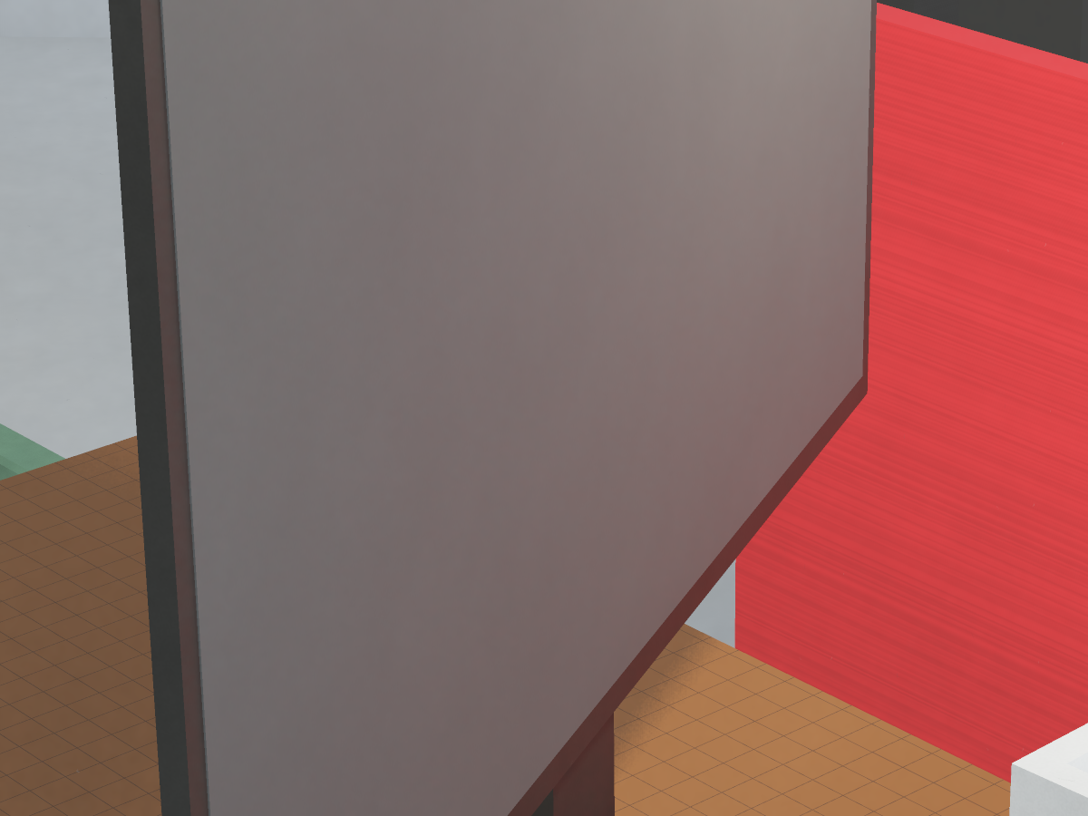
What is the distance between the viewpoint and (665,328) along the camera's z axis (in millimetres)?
1133

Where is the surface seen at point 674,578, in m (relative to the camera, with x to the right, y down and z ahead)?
(0.044, 0.057, 1.177)

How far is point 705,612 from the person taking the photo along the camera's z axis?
3.016 metres

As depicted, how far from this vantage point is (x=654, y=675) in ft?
4.670

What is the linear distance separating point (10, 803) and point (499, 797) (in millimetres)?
346

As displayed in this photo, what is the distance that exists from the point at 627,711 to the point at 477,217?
1.524 feet

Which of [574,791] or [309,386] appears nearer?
[309,386]

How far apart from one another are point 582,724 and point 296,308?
286mm

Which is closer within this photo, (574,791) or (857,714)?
(574,791)

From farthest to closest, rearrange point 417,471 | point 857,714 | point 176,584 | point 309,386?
point 857,714, point 417,471, point 309,386, point 176,584

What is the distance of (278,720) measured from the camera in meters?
0.888

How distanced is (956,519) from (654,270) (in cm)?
74.9

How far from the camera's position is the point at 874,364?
6.070ft

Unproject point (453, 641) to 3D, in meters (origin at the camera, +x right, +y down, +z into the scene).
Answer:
(-0.026, 0.066, 0.994)

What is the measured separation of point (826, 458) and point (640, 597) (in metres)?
0.764

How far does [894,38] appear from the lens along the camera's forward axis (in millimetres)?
1773

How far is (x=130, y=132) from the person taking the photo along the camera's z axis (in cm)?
78.1

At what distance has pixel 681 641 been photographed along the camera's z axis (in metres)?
1.451

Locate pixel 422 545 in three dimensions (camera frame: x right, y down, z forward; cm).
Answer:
(-3.3, 3.8, 96.3)

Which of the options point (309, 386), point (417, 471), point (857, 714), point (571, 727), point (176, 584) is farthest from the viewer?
point (857, 714)

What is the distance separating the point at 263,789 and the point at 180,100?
0.627 feet

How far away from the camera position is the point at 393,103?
903mm

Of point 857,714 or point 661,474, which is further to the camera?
point 857,714
